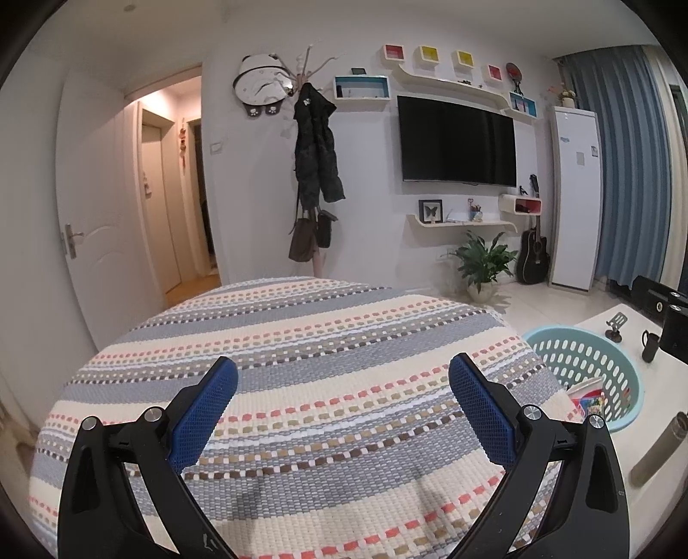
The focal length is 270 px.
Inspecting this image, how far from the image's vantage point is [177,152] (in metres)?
2.56

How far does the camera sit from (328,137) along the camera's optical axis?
1.23 meters

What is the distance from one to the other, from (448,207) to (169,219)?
10.525 feet

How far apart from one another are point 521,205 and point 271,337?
2351 millimetres

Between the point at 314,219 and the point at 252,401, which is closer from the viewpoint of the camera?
the point at 252,401

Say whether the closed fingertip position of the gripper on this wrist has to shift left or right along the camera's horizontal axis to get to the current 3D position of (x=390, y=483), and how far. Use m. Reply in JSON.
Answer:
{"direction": "right", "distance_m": 0.031}

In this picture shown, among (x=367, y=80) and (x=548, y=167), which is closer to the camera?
(x=367, y=80)

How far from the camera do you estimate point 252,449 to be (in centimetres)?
17.1

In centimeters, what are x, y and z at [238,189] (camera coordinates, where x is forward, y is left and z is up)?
(161.5, 72.0, 64.8)

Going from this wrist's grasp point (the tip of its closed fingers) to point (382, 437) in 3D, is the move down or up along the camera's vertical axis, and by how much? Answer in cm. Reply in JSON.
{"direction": "down", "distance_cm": 8.3}

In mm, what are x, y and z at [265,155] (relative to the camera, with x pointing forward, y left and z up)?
(1562, 527, 866)

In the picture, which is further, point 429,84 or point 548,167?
point 548,167

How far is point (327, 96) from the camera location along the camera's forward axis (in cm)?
147.1

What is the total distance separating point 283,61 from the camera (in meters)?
1.30

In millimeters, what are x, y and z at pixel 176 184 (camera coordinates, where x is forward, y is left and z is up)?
(2696, 2142, 1275)

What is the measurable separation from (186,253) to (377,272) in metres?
2.56

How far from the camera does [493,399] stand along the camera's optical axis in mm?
70

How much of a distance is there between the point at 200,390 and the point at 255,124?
1.87 m

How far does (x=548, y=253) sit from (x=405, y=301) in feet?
8.56

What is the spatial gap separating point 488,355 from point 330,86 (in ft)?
6.19

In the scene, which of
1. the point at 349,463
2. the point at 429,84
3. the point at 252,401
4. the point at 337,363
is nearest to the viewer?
the point at 349,463

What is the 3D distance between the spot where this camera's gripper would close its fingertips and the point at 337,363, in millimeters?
148

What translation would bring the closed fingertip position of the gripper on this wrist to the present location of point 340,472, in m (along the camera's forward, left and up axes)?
(0.023, 0.003, -0.098)

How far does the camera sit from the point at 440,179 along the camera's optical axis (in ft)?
5.69

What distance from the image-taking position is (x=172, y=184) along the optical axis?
2677mm

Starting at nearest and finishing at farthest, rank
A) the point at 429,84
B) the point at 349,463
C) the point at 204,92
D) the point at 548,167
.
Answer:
the point at 349,463 < the point at 204,92 < the point at 429,84 < the point at 548,167

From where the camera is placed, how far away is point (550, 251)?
6.758 feet
